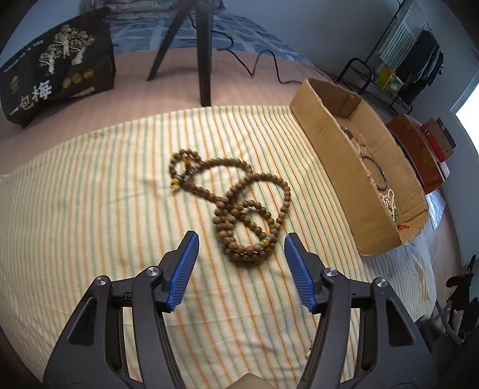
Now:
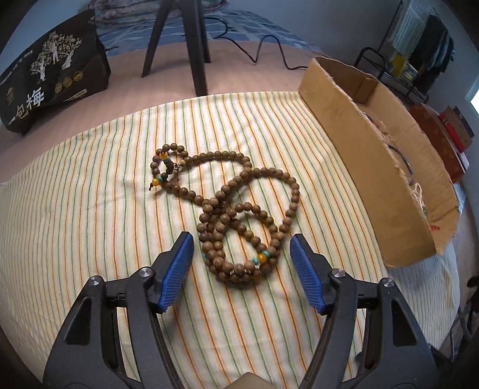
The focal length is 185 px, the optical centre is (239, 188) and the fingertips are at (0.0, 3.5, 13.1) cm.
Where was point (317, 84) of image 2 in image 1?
[308, 103]
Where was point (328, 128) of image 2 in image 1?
[314, 141]
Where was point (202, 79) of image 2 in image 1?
[207, 90]
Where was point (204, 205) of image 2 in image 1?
[217, 202]
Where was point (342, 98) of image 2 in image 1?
[328, 118]
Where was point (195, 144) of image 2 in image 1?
[205, 150]
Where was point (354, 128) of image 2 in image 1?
[336, 144]
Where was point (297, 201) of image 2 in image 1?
[288, 200]
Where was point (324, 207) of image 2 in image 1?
[309, 206]
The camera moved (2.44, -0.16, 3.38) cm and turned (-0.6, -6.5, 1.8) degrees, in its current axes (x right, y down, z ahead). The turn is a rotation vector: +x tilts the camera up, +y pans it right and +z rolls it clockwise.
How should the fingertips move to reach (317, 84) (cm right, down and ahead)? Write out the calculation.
Match in image 1: (308, 103)
Lens distortion: too large to triangulate
Depth ~ 17.6 cm
Right of the camera ~ 9.0 cm
Down from the camera ~ -12.1 cm
Offset = (right, down, depth) - fingertips = (9.0, -12.1, 17.6) - (0.0, 3.5, 13.1) = (9.0, -15.6, 4.5) cm
Would the fingertips close on that exact spot? no
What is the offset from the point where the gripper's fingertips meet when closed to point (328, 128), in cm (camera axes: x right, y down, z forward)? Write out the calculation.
Match in image 1: (314, 141)
Lens distortion: too large to triangulate
Depth ~ 18.4 cm
Right of the camera ~ 10.0 cm
Down from the camera ~ -6.8 cm
Offset = (right, down, depth) - fingertips = (10.0, -6.8, 18.4) - (0.0, 3.5, 13.1) = (10.0, -10.3, 5.3) cm
Would the fingertips close on that exact spot? no
